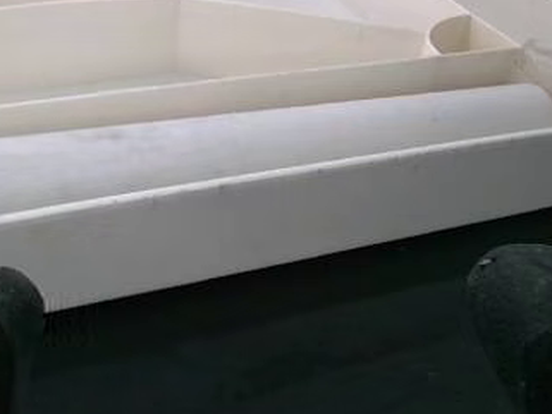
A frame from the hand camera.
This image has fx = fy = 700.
> Does the spot at pixel <26, 121> lie farther from the camera than the spot at pixel <468, 109>?
No.
> Please tell me the depth of the spot at pixel <346, 335> as seen from the camera. [cm]
19.4
> Give me the range from the camera to the spot at pixel <336, 328>. [cm]
19.5
> Does the spot at pixel <478, 172> appear deeper in the image than the spot at pixel <451, 97>?
No.
> Does the gap between the lens and the spot at pixel <198, 397> exceed 30 cm?
No.
